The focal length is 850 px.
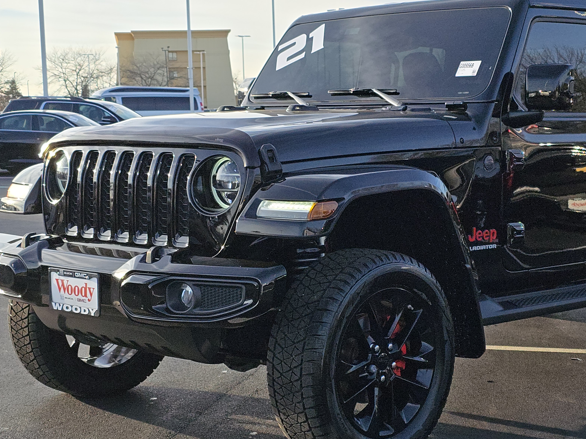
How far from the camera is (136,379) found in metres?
4.49

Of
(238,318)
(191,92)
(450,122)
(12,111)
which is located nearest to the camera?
(238,318)

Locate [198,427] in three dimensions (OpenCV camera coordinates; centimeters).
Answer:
(-45, 98, 400)

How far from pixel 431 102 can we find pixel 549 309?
1.19m

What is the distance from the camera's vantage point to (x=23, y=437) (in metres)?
3.86

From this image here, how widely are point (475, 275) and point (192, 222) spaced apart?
131cm

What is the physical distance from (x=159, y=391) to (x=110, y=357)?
0.33 m

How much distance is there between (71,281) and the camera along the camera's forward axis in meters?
3.39

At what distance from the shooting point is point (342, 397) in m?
3.34

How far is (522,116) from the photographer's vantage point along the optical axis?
4113 millimetres

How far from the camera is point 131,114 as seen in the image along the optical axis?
20.4 m

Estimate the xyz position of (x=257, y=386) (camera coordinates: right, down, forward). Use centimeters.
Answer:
(-19, 92, 465)

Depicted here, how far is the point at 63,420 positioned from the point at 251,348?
1203 millimetres

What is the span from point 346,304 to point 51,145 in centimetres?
164

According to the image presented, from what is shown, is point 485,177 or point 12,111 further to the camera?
point 12,111

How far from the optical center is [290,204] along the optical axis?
310 cm

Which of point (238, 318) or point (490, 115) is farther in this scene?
point (490, 115)

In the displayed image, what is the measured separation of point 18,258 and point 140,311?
0.71 m

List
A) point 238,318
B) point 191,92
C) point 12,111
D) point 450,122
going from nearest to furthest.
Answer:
point 238,318
point 450,122
point 12,111
point 191,92

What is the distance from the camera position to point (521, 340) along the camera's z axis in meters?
5.61

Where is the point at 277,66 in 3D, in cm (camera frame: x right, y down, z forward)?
(-9, -93, 513)

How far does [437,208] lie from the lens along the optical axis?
3.62 metres
